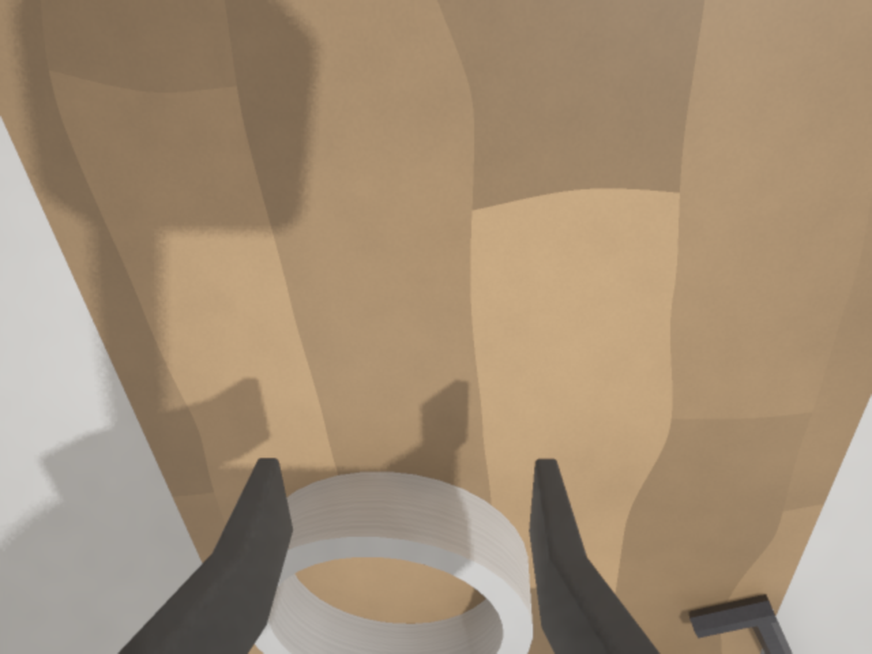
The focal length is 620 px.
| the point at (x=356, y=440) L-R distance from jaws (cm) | left: 1.9 |
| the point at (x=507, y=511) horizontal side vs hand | right |
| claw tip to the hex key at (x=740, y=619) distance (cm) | 15.3 |
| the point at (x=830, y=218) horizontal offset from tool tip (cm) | right: 9.2 |
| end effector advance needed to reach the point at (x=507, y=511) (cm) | 4.8 |
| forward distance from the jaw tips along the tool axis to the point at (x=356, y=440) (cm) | 4.8 |
